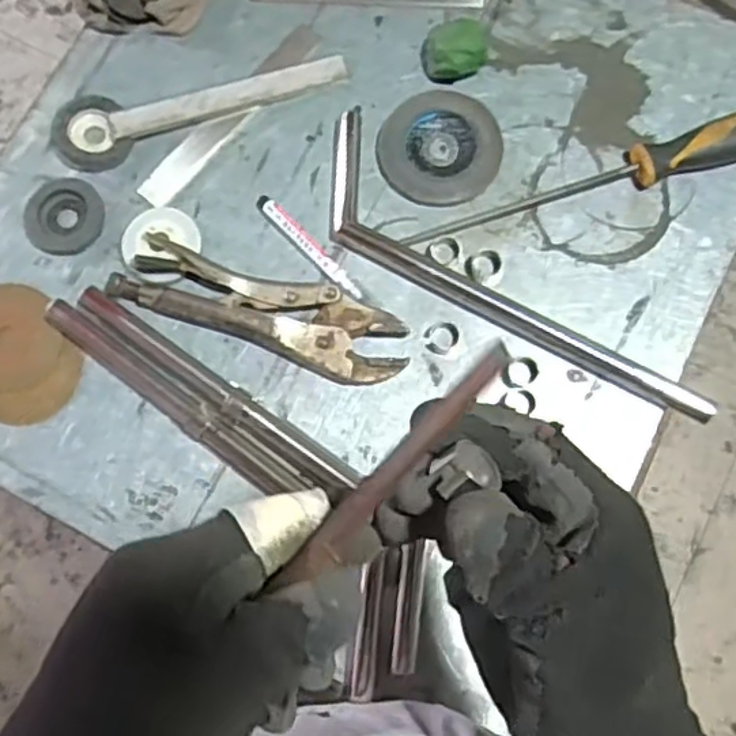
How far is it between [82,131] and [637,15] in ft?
1.510

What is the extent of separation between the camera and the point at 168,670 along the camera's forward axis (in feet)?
0.868

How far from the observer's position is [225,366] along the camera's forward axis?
58.4 cm

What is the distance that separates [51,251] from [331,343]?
23.1 cm

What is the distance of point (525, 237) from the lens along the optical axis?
609 mm

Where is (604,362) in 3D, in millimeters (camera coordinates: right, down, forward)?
(175, -4, 581)

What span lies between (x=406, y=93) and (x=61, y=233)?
0.296 metres

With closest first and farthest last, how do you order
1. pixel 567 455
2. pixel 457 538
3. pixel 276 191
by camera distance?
pixel 457 538 → pixel 567 455 → pixel 276 191

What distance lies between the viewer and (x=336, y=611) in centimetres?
27.1

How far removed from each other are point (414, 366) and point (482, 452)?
0.292 metres

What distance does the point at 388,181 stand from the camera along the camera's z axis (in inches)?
24.49

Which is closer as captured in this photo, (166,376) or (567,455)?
(567,455)

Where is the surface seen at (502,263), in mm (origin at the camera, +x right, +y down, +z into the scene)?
(103, -80, 601)

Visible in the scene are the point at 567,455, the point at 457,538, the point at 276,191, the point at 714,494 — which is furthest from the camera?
the point at 714,494

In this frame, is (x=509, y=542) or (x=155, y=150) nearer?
(x=509, y=542)

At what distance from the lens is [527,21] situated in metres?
0.657

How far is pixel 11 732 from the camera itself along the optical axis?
0.277 metres

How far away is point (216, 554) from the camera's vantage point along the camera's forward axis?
273 mm

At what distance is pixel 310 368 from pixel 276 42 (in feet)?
0.931

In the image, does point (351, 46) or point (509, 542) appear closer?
point (509, 542)

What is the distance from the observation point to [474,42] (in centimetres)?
61.9

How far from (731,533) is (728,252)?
40.49 inches

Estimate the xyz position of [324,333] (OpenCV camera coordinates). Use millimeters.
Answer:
(-32, -25, 572)
